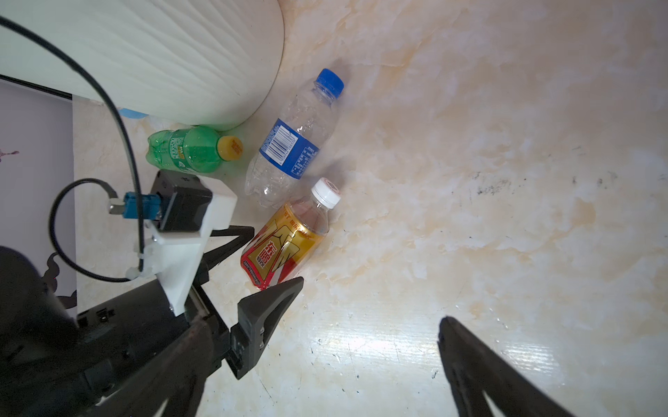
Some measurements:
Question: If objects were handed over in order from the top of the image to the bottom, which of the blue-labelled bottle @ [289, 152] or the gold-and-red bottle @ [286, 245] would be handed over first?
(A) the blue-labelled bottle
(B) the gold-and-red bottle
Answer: A

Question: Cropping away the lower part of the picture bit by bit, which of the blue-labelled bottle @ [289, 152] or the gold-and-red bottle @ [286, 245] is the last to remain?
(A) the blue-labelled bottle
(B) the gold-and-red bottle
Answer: A

